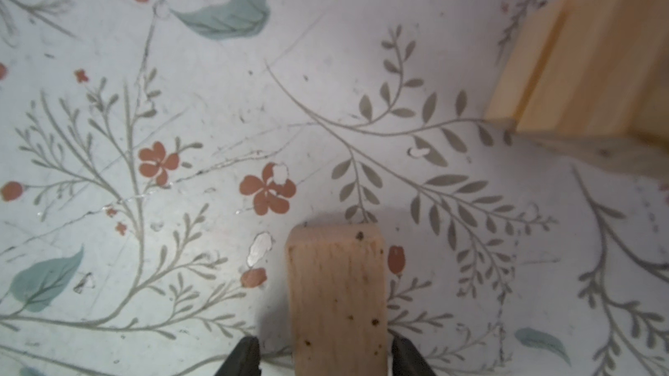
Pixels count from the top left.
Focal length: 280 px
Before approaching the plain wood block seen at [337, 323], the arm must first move 0 cm right and 2 cm up.
